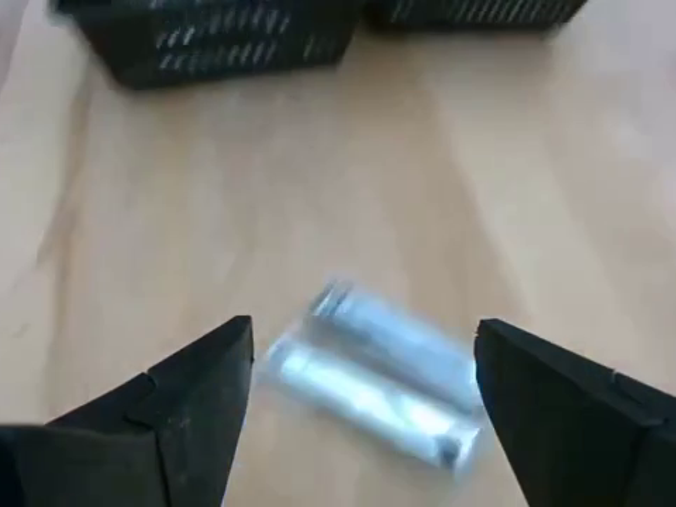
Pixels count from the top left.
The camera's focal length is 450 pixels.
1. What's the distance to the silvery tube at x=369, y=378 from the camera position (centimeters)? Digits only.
17.1
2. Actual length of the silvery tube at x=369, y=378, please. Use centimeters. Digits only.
7.9
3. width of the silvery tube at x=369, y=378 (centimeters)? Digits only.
4.9
